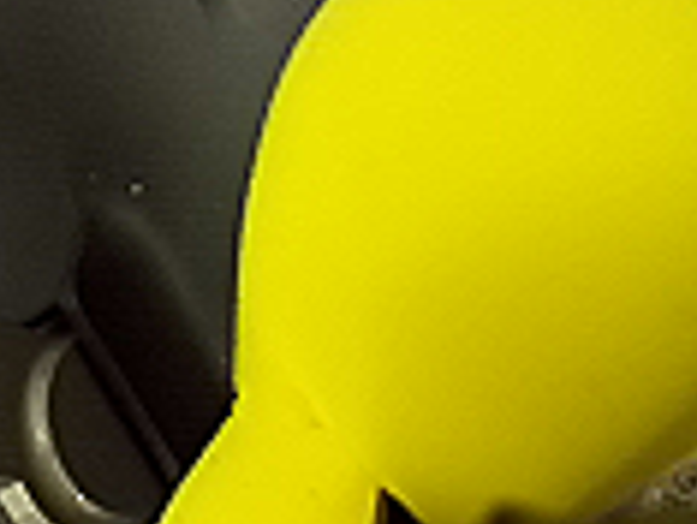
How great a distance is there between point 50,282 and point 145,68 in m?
0.167

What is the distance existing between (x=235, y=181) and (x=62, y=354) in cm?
13.2

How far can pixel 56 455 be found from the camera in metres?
0.247

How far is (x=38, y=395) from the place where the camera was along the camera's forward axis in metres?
0.256

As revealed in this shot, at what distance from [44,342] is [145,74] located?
15.8 cm

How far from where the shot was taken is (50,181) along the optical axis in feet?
1.132

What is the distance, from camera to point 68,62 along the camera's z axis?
304 mm

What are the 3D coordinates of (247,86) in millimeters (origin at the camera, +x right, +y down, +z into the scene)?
(-55, -95, 283)

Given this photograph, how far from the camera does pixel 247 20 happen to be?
0.279 m

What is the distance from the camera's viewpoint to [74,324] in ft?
0.961

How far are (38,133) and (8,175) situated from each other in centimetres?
3.9

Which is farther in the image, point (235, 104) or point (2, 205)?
point (2, 205)

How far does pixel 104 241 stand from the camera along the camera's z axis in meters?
0.311

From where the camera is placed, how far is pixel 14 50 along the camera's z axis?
316 millimetres

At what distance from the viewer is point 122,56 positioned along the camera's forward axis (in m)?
0.294

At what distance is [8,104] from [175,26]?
15.6cm

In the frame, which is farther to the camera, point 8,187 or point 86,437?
point 8,187

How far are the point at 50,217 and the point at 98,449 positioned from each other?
0.169 metres

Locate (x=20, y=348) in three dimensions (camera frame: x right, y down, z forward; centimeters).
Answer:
(-16.9, 4.5, 26.5)

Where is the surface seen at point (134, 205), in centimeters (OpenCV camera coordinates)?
(-12.8, -3.4, 30.8)
